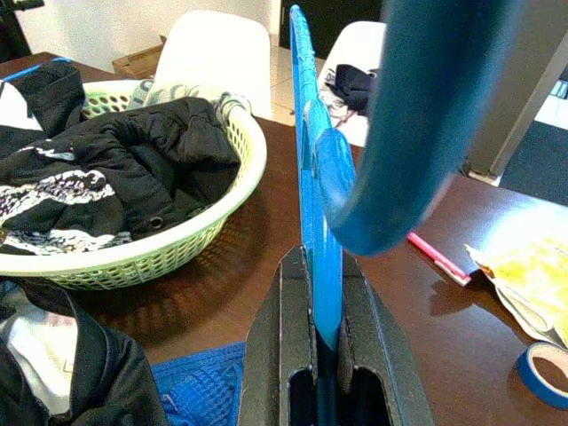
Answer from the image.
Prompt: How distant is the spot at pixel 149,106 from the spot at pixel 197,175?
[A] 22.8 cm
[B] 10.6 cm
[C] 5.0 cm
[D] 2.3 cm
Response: B

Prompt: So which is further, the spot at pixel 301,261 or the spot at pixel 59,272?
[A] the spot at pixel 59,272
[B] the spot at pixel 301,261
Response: A

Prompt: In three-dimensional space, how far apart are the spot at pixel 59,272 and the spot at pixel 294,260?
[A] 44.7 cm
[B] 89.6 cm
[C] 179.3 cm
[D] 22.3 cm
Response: D

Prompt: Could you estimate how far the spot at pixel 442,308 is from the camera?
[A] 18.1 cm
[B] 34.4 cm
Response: B

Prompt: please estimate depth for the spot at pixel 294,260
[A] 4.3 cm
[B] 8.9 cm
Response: B

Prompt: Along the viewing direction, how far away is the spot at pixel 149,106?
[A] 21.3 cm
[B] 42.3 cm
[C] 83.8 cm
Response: B

